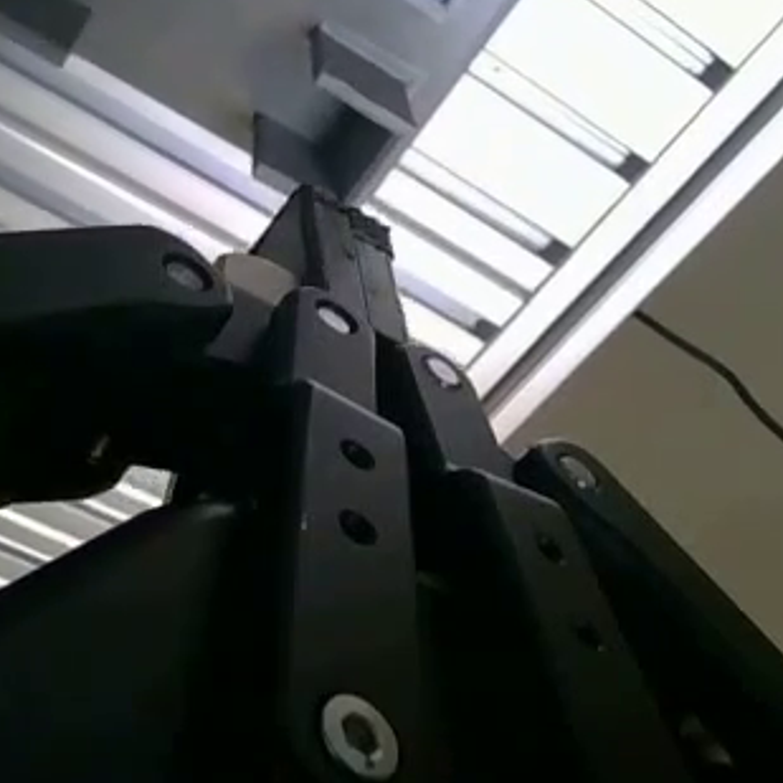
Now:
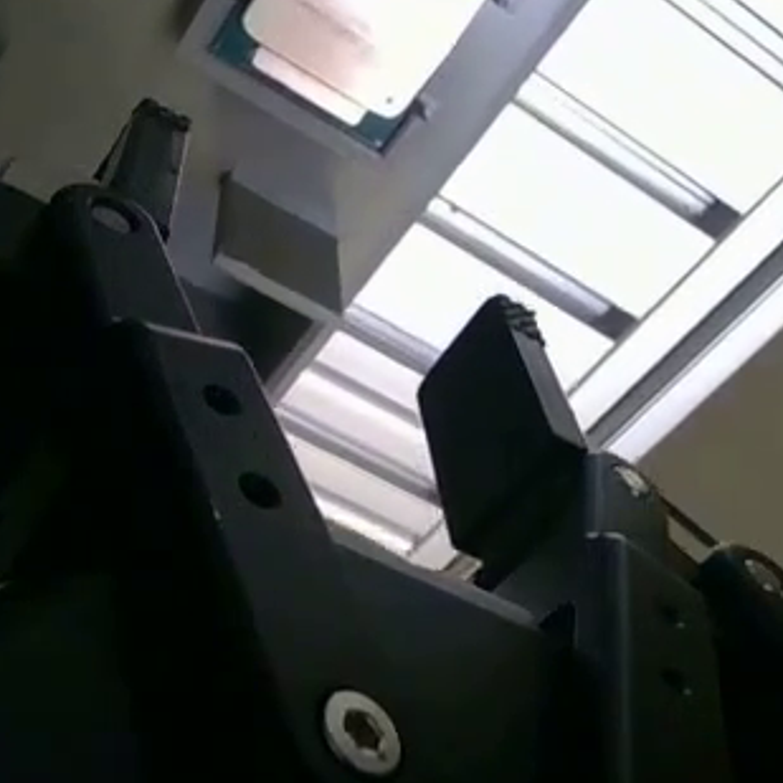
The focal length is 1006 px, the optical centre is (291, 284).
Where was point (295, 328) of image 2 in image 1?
[369, 152]
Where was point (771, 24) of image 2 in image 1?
out of view
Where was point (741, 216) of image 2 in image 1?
[732, 72]
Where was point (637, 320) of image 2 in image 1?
[648, 164]
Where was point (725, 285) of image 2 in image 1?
[715, 139]
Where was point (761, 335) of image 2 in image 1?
[751, 177]
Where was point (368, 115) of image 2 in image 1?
out of view
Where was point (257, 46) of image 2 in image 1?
out of view
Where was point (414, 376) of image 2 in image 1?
[461, 214]
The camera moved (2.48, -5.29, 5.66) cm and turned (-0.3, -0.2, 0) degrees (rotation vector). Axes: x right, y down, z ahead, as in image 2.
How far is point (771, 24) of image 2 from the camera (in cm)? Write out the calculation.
In image 1: out of view, so can't triangulate
Estimated depth ≈ 23.8 cm
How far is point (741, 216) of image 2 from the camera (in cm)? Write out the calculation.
In image 1: (732, 72)
Lens distortion: small
Without the rotation = (732, 72) rotated by (0.3, 0.2, 0) degrees = (737, 66)
Parallax in y = 66 − 216 = -150 px
Pixels from centre = 66 − 284 = -218 px
Depth = (focal length × move down − pixels from centre × move ahead) ÷ parallax = (1006 × (-5.29) − (-218) × 5.66) ÷ (-150) = (-5321.74 − (-1233.88)) ÷ (-150) = -4087.86 ÷ (-150) = 27.3 cm
